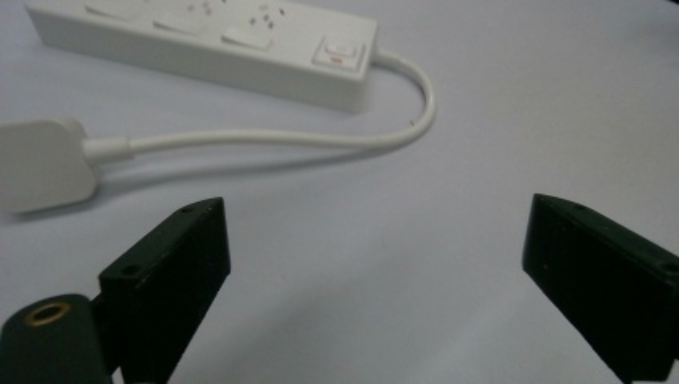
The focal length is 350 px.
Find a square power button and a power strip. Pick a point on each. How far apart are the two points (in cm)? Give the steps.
Square power button: at (340, 55), depth ≈ 21.5 cm
Power strip: at (279, 48), depth ≈ 21.3 cm
Offset in the image plane ≈ 3.8 cm
Depth offset = 21.5 − 21.3 = 0.2 cm
Total distance = √(offset in the image plane² + depth offset²) = √(3.8² + 0.2²) = 3.8 cm
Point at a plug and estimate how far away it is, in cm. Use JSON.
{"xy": [48, 173], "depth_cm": 14.0}
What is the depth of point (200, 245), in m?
0.082
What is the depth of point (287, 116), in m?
0.211
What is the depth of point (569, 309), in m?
0.081
